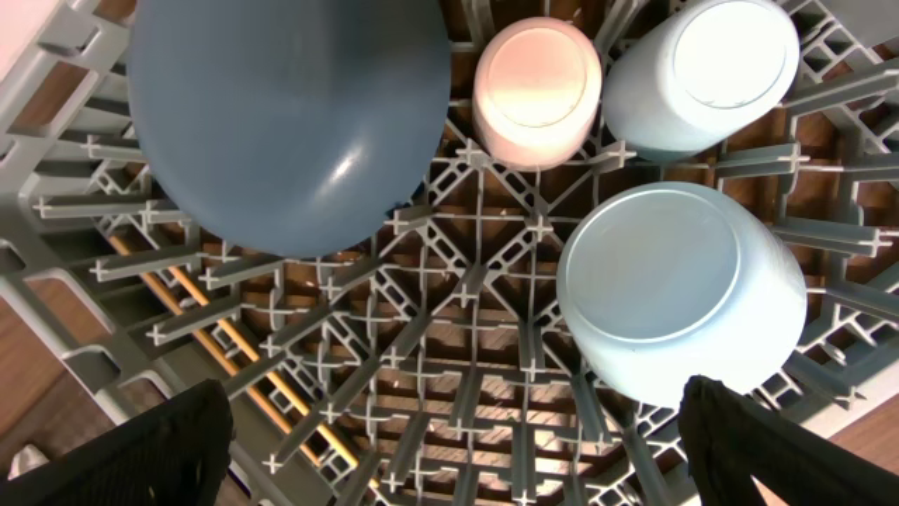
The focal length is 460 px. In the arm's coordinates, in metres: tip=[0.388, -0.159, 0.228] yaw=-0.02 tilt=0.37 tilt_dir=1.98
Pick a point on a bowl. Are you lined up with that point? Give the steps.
Bowl: at (291, 89)
Going straight down, the gripper lands at: (499, 272)
Offset right in the picture ≈ -0.095 m
Offset up in the picture ≈ 0.100 m
Picture right, in the arm's axes = (cos(yaw), sin(yaw)) = (cos(-0.02), sin(-0.02)) = (1.000, -0.020)
Picture up, in the arm's axes = (-sin(yaw), cos(yaw)) = (0.020, 1.000)
Move = offset right × picture right + offset up × picture up = -0.095 × (1.000, -0.020) + 0.100 × (0.020, 1.000) = (-0.093, 0.102) m
New position = tip + move = (0.388, -0.159) + (-0.093, 0.102) = (0.295, -0.057) m
Length of the move = √((-0.093)² + 0.102²) = 0.138 m
Lined up (within 0.02 m)? 0.138 ≥ 0.02, so no
